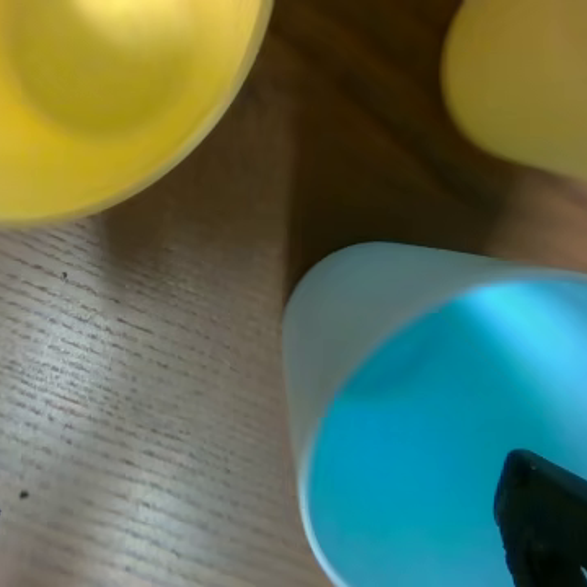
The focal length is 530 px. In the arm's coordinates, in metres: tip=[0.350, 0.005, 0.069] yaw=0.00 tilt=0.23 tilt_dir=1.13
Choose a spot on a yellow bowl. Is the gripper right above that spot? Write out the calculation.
Yellow bowl: at (7, 111)
Where the gripper would land: (206, 336)
Gap right in the picture: about -0.050 m
Gap up in the picture: about 0.068 m
Picture right, in the arm's axes = (cos(yaw), sin(yaw)) = (cos(0.00), sin(0.00)) = (1.000, 0.000)
Picture up, in the arm's axes = (-sin(yaw), cos(yaw)) = (0.000, 1.000)
Move = gap right * picture right + gap up * picture up = -0.050 * (1.000, 0.000) + 0.068 * (0.000, 1.000) = (-0.050, 0.068) m
Target = tip + move = (0.350, 0.005) + (-0.050, 0.068) = (0.300, 0.073) m
Length of the move = sqrt((-0.050)^2 + 0.068^2) = 0.084 m
Lined up (within 0.02 m)? 0.084 >= 0.02, so no
